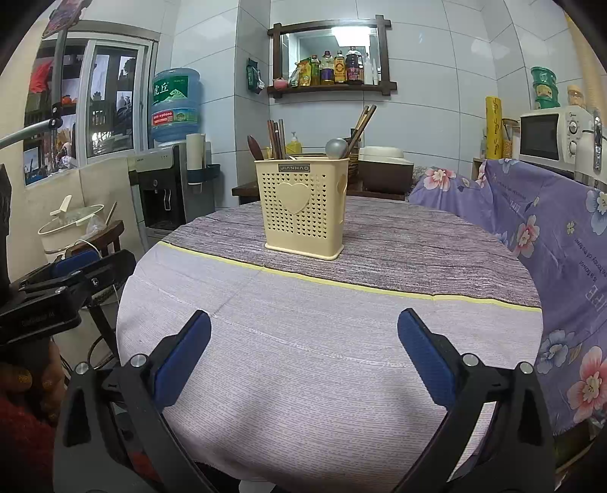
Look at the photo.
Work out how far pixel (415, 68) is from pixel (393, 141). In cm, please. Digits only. 51.1
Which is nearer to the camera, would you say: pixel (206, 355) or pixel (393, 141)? pixel (206, 355)
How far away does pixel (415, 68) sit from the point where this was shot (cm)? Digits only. 95.6
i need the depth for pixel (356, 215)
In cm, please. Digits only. 57.7
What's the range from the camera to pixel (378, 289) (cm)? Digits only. 28.7
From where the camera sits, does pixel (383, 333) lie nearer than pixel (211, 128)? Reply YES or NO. YES
